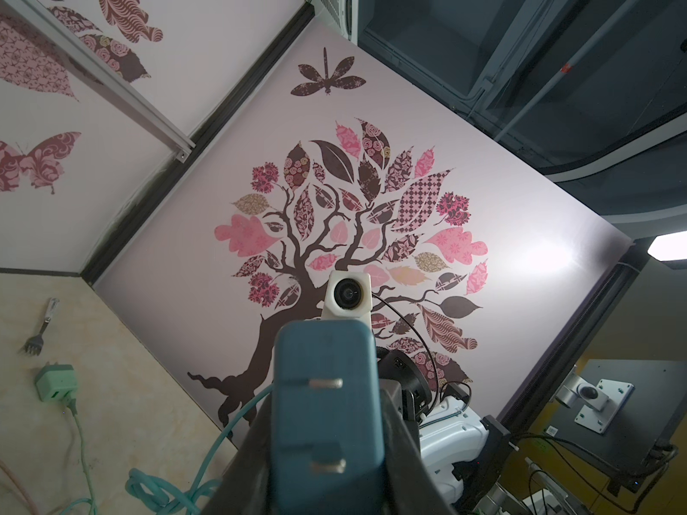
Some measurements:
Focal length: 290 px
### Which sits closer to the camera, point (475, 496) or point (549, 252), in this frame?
point (475, 496)

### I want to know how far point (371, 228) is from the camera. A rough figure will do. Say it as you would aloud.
seventy-six centimetres

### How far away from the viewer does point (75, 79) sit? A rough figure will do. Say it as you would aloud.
forty-eight centimetres

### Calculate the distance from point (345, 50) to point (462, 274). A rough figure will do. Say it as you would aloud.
sixty-seven centimetres

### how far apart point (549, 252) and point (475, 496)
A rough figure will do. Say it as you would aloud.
fifty-five centimetres

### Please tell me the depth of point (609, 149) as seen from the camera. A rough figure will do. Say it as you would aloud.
two hundred six centimetres

